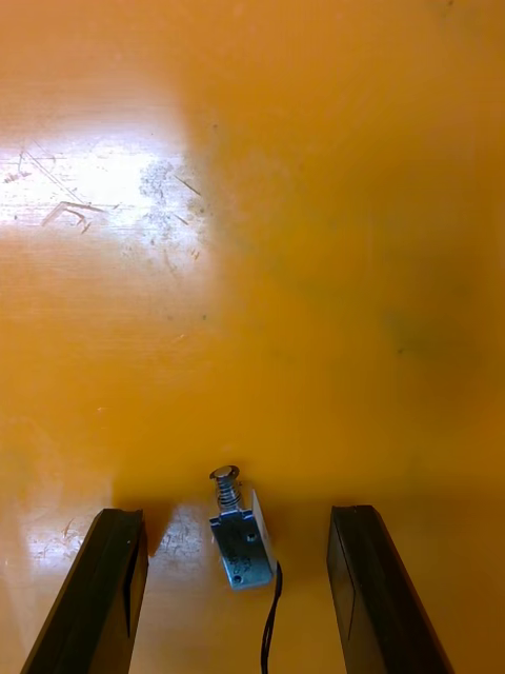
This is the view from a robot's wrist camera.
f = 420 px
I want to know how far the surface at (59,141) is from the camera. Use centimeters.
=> Estimated at 8.7 cm.
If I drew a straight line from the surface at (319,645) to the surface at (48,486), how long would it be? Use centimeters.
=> Somewhere around 8.4 cm.
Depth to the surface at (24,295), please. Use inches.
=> Around 3.7 in.
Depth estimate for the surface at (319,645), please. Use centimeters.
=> Looks like 11.1 cm.
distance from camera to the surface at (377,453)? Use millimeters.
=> Close to 100 mm.
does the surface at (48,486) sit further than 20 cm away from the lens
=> no
